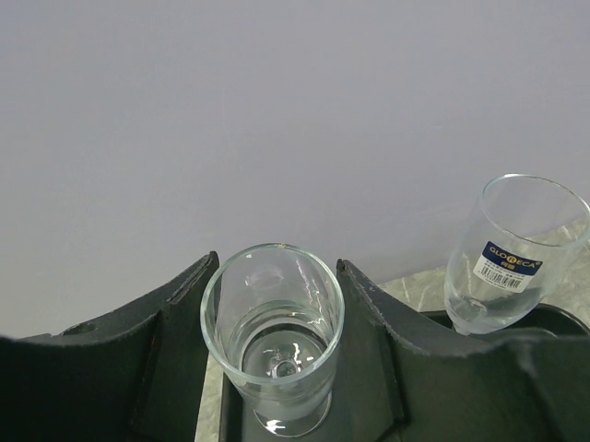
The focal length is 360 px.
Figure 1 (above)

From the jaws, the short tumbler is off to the right as seen in the photo.
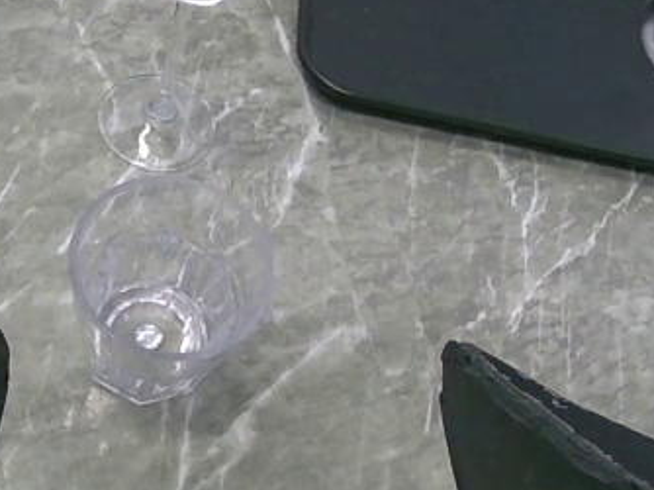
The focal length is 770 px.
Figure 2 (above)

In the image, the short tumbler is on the left.
